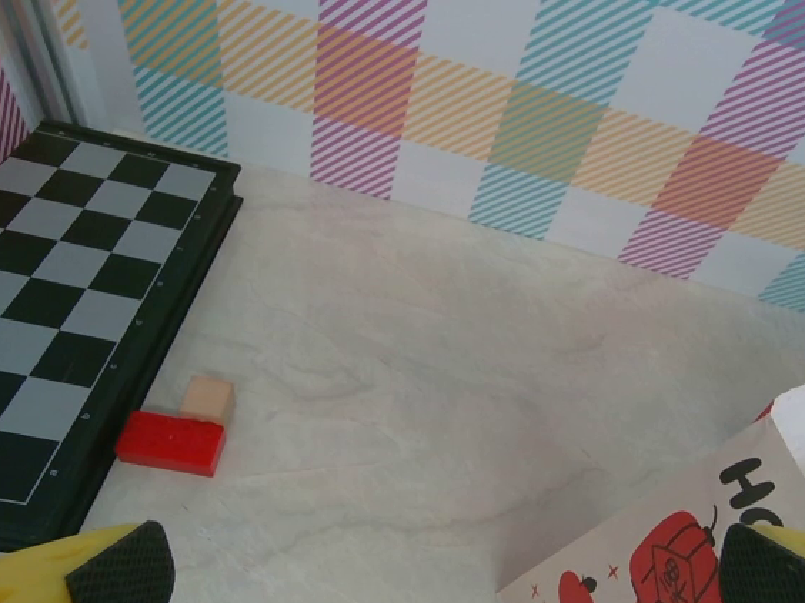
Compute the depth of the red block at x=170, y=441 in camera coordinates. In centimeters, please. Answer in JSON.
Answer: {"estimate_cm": 38.0}
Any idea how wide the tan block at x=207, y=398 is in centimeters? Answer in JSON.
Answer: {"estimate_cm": 3.3}
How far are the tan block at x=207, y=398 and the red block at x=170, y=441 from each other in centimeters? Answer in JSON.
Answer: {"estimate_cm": 3.7}
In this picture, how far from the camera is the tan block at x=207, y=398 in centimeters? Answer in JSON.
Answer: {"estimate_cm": 39.4}
